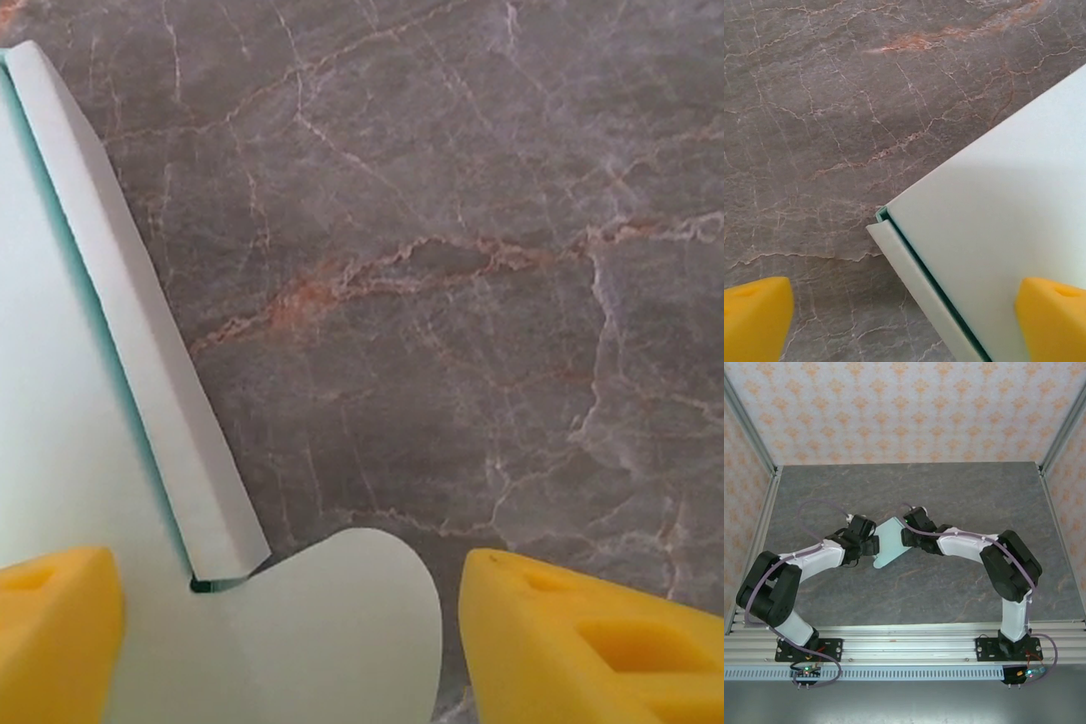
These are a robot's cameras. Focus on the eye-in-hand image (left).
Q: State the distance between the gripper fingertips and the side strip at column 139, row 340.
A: 4.5 cm.
